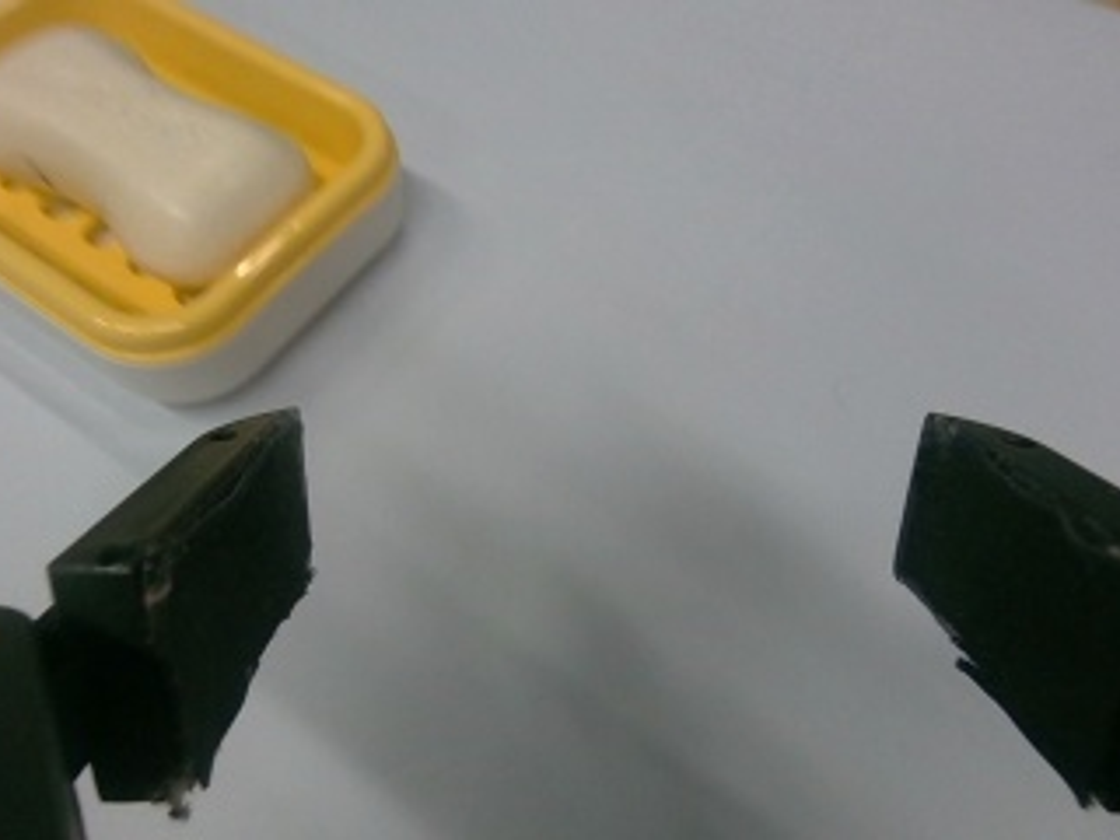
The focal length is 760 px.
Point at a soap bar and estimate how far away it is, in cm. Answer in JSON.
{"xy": [71, 120], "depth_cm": 18.4}
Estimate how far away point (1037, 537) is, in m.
0.071
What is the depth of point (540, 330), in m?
0.212
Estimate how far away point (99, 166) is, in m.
0.181
